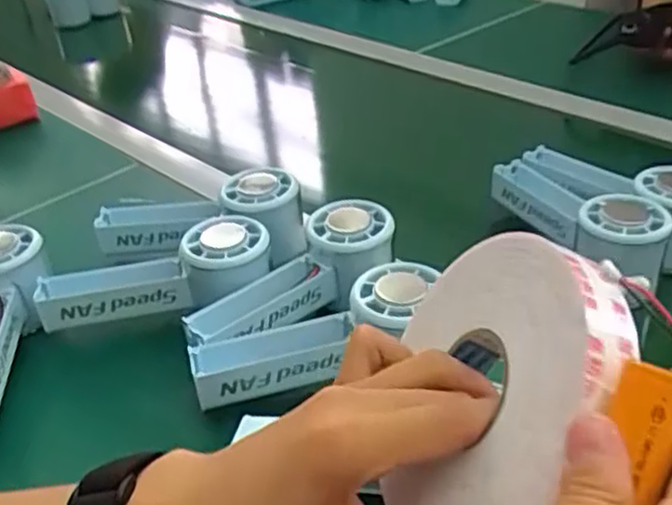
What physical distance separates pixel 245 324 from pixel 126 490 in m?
0.17

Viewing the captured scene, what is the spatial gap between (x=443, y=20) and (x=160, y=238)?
2.286ft

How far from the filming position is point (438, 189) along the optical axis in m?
1.02

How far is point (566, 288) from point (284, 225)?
1.067ft

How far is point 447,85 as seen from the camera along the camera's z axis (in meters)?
0.83

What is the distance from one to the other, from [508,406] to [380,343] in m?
0.06

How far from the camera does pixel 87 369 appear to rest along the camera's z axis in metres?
0.47

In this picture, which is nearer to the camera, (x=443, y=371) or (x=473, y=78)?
(x=443, y=371)

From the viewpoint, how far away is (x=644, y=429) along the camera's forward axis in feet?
0.63

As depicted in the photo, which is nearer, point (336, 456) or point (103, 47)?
point (336, 456)

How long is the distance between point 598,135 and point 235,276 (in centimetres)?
45.6

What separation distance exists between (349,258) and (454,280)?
0.577ft

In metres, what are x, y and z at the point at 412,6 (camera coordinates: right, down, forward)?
(0.117, -0.373, 1.115)

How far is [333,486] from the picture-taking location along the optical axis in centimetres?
23.6

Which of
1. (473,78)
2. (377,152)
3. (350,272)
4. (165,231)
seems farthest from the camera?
(377,152)

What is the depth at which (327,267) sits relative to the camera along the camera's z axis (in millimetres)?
468

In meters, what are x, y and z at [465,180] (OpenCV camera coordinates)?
(0.172, -0.096, 0.971)

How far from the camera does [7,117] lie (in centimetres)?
78.5

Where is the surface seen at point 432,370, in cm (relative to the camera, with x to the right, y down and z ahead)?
(3.4, 4.2, 26.1)

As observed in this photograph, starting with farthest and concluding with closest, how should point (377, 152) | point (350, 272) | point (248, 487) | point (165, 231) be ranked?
1. point (377, 152)
2. point (165, 231)
3. point (350, 272)
4. point (248, 487)

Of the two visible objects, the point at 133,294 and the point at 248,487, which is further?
the point at 133,294

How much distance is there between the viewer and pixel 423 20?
3.595 ft

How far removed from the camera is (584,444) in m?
0.19
